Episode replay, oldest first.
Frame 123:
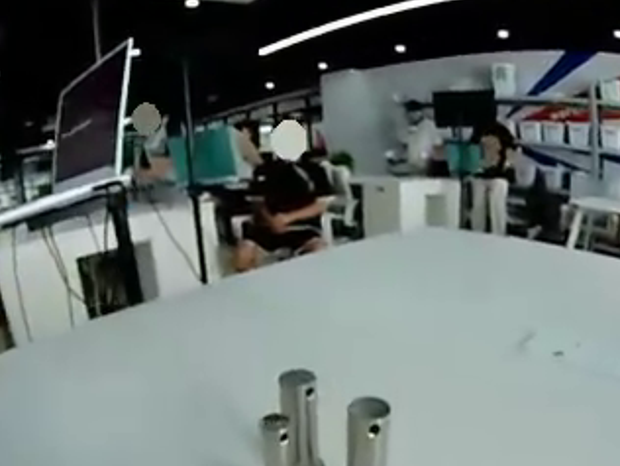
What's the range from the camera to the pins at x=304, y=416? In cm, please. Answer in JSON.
{"estimate_cm": 19.3}
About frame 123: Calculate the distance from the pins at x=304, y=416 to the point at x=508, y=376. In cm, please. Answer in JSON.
{"estimate_cm": 20.3}
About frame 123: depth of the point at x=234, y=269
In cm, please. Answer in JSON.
{"estimate_cm": 235.9}
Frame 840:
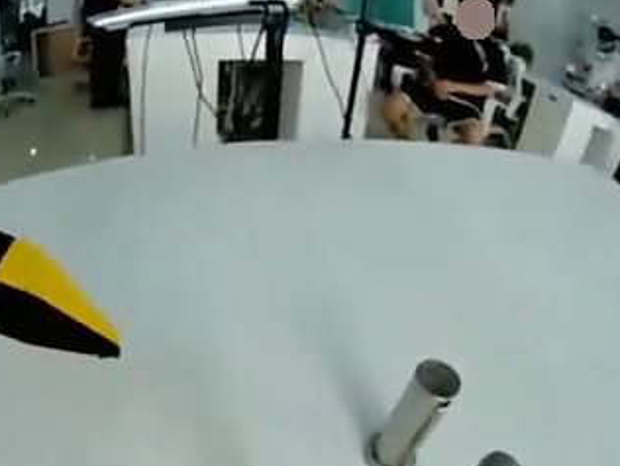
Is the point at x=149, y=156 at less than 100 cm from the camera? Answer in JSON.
{"estimate": true}
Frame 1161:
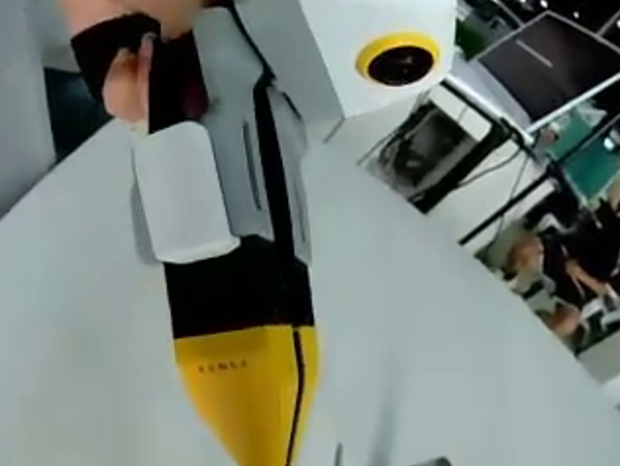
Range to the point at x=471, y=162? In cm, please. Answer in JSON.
{"estimate_cm": 81.4}
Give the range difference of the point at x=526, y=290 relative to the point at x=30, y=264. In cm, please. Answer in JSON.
{"estimate_cm": 187.9}
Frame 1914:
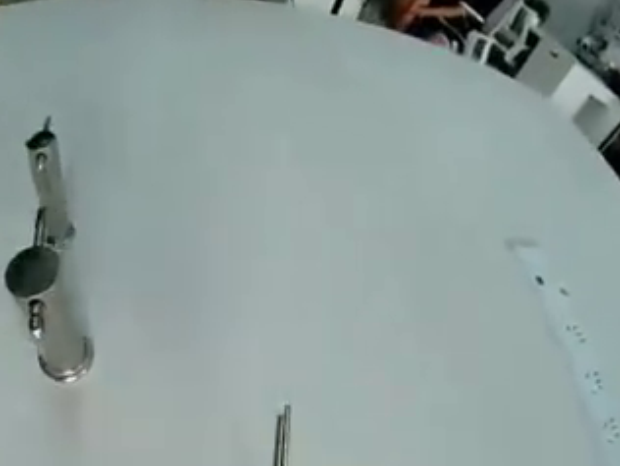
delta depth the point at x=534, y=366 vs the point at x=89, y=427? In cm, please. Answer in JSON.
{"estimate_cm": 11.2}
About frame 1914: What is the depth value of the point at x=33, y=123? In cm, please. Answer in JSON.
{"estimate_cm": 23.9}
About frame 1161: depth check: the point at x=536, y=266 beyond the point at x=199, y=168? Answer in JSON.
{"estimate": true}
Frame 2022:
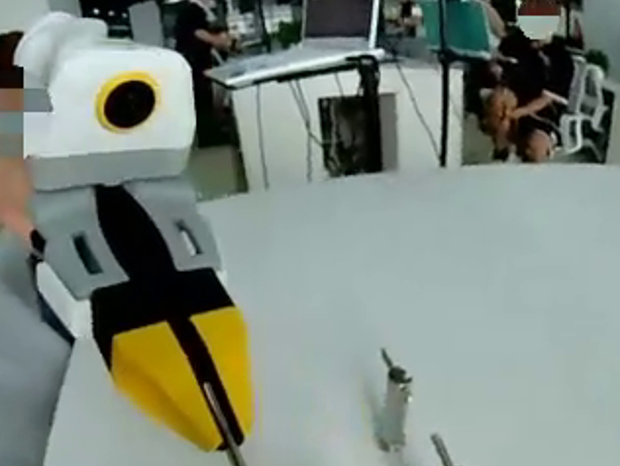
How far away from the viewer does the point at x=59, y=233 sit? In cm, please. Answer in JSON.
{"estimate_cm": 14.2}
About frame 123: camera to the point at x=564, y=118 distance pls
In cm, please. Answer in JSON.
{"estimate_cm": 424.2}
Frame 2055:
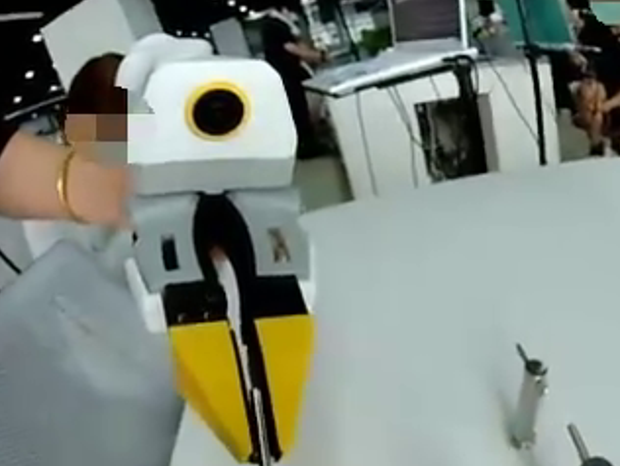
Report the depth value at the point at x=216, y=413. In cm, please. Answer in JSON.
{"estimate_cm": 10.9}
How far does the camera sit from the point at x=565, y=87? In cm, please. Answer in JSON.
{"estimate_cm": 195.4}
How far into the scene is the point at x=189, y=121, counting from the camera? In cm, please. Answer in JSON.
{"estimate_cm": 16.6}
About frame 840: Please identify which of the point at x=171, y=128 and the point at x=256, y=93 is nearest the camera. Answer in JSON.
{"estimate": "point at x=171, y=128"}
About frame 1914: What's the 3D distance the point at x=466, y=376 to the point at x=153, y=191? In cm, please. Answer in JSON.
{"estimate_cm": 20.8}
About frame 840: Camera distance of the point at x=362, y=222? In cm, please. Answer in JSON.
{"estimate_cm": 36.2}
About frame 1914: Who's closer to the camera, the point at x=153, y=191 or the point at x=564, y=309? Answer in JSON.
{"estimate": "point at x=153, y=191"}
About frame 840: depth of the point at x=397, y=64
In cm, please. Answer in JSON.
{"estimate_cm": 224.4}
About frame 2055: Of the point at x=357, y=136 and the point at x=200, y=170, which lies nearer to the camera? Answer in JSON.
{"estimate": "point at x=200, y=170"}
